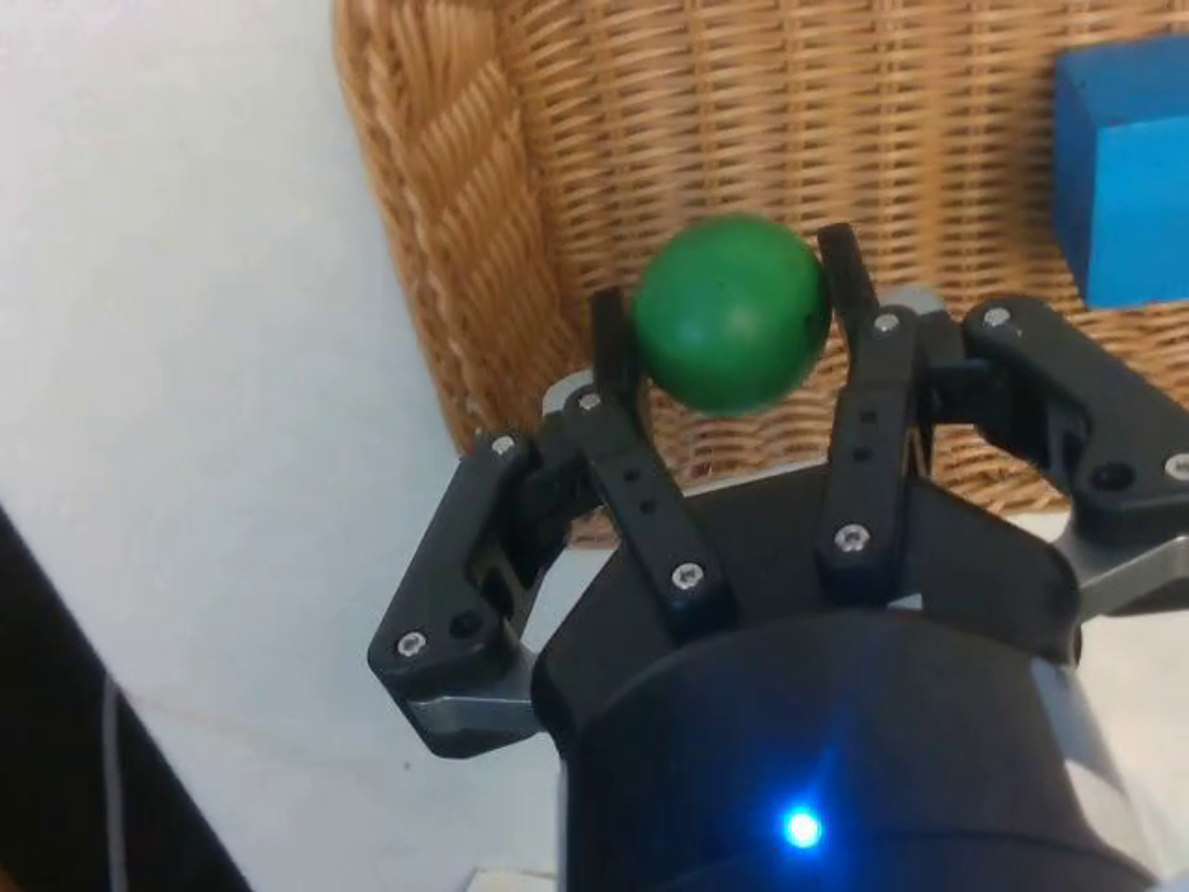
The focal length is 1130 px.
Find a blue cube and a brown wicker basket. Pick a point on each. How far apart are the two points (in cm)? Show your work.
Blue cube: at (1121, 140), depth ≈ 26.2 cm
Brown wicker basket: at (543, 138), depth ≈ 32.9 cm
Difference in the image plane ≈ 13.7 cm
Depth difference = 32.9 - 26.2 = 6.7 cm
Total distance = sqrt(difference in the image plane^2 + depth difference^2) = sqrt(13.7^2 + 6.7^2) = 15.3 cm
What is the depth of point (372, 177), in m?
0.286
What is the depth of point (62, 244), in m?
0.383
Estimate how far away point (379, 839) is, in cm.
58.8
